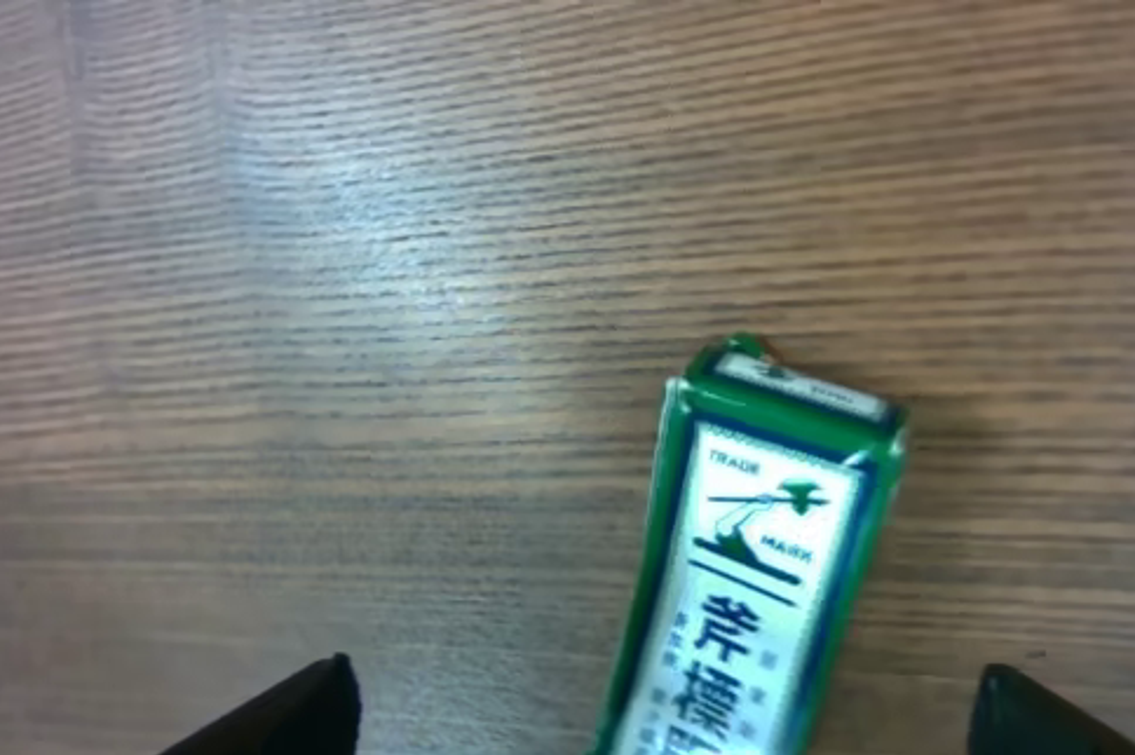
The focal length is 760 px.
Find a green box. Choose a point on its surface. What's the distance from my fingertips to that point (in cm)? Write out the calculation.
Where the fingertips would meet: at (662, 699), depth ≈ 9.5 cm
Green box: at (782, 444), depth ≈ 10.2 cm
Forward = object depth - fingertip depth = 10.2 - 9.5 = 0.7 cm
Right of the fingertips ≈ 1.6 cm
Down from the fingertips ≈ -3.2 cm
Total distance = √(forward² + right² + down²) = √(0.7² + 1.6² + (-3.2)²) = 3.6 cm
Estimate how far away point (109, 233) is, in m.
0.159
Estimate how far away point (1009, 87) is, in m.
0.115
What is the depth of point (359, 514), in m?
0.151
